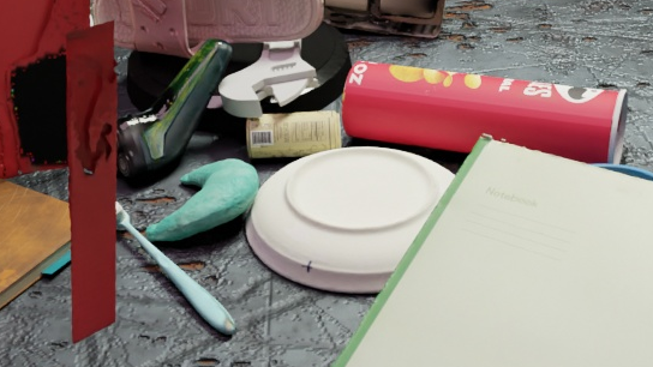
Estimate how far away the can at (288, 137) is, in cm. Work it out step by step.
Edges: (246, 138), (341, 132)
Real size across the view ≈ 8.3 cm
Apparent size = √((341 − 246)² + (138 − 132)²) = 95 px
Focal length ≈ 1100 px
Distance from the camera = focal length × real size ÷ apparent size = 1100 × 8.3 ÷ 95 = 96.1 cm
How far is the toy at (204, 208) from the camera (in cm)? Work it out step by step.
Edges: (145, 229), (259, 183)
Real size across the view ≈ 9.9 cm
Apparent size = √((259 − 145)² + (229 − 183)²) = 123 px
Distance from the camera = focal length × real size ÷ apparent size = 1100 × 9.9 ÷ 123 = 88.5 cm
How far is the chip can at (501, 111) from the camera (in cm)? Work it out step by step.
Edges: (342, 99), (623, 131)
Real size across the view ≈ 23.6 cm
Apparent size = √((623 − 342)² + (131 − 99)²) = 283 px
Distance from the camera = focal length × real size ÷ apparent size = 1100 × 23.6 ÷ 283 = 91.7 cm
